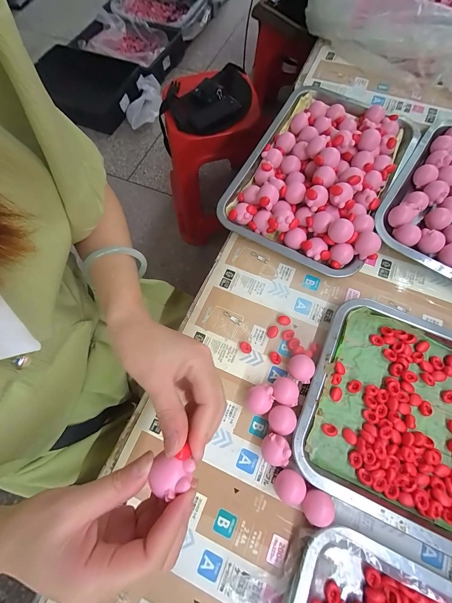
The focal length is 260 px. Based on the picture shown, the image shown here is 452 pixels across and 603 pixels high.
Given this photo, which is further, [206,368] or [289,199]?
[289,199]

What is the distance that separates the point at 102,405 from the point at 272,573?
0.855 ft

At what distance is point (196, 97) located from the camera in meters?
0.842

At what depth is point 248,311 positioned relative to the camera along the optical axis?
34.3 centimetres

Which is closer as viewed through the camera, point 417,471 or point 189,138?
point 417,471

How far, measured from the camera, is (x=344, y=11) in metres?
0.466

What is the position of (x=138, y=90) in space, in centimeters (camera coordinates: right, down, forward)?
(-53.9, -130.3, 163.8)

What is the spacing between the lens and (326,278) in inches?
13.98

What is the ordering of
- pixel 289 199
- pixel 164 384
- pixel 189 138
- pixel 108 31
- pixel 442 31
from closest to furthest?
pixel 164 384
pixel 289 199
pixel 442 31
pixel 189 138
pixel 108 31

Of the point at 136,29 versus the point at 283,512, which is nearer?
the point at 283,512

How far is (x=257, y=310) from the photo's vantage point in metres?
0.344

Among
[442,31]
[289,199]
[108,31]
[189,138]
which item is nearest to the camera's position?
[289,199]

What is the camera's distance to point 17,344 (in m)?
0.167

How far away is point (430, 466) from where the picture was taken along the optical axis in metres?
0.270

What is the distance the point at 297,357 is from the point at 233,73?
1.026 meters

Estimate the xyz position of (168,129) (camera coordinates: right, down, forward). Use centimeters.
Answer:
(-18.8, -56.4, 87.0)

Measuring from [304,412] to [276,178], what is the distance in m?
0.312

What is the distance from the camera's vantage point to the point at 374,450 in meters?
0.273

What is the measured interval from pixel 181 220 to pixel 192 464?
3.747ft

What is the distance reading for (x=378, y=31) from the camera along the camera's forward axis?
1.464ft

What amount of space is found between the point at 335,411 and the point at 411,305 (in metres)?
0.172

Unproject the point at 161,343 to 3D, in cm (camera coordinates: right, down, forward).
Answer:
(-4.8, 3.1, 19.8)

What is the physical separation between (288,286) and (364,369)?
0.442 feet
